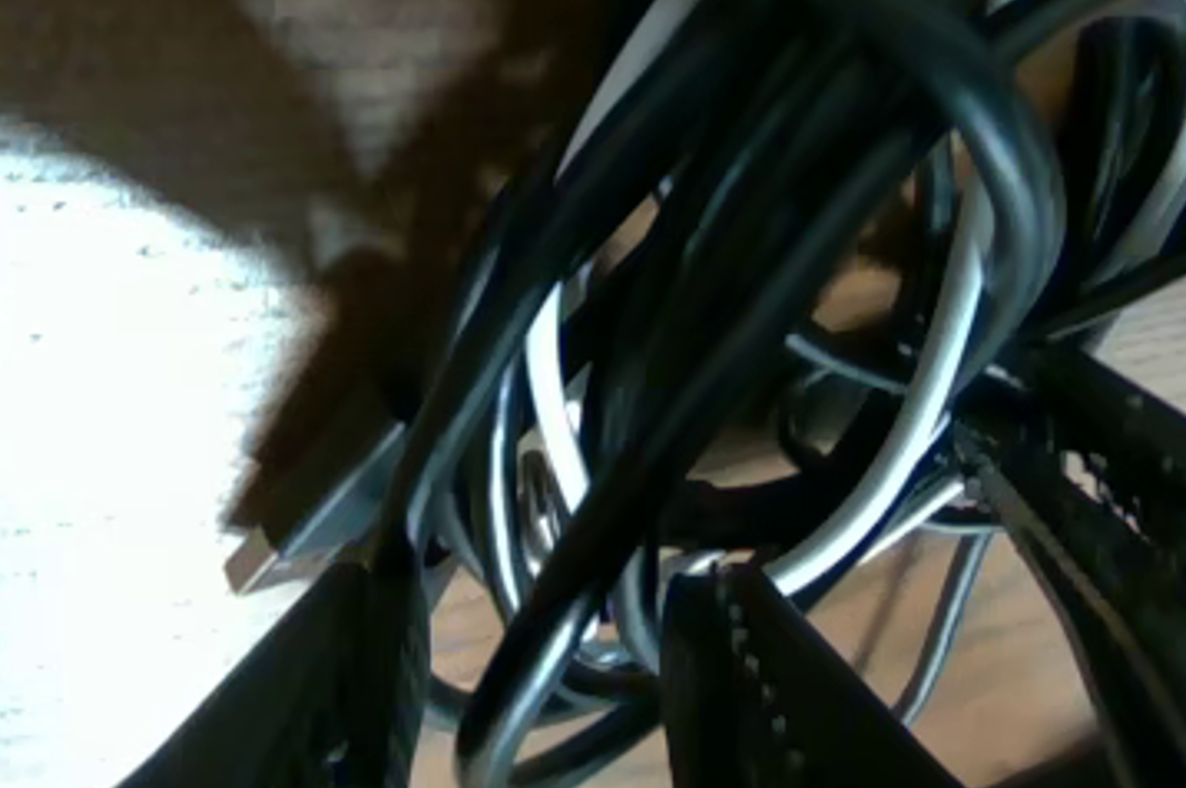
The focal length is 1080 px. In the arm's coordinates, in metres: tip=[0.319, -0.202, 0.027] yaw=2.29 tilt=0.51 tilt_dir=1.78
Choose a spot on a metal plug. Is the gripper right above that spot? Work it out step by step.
Metal plug: at (309, 514)
Spot straight below the gripper: (524, 598)
Offset right in the image: about -0.014 m
Offset up in the image: about -0.017 m, after correcting for the viewing angle (in raw pixels, the point is above the landing spot)
Image right, in the arm's axes = (cos(yaw), sin(yaw)) = (cos(2.29), sin(2.29)) = (-0.659, 0.752)
Image up, in the arm's axes = (-sin(yaw), cos(yaw)) = (-0.752, -0.659)
Move = offset right * image right + offset up * image up = -0.014 * (-0.659, 0.752) + (-0.017) * (-0.752, -0.659) = (0.022, 0.001) m
Goal = tip + move = (0.319, -0.202) + (0.022, 0.001) = (0.341, -0.201) m
Length of the move = sqrt(0.022^2 + 0.001^2) = 0.022 m
Lined up (within 0.02 m)? 0.022 >= 0.02, so no
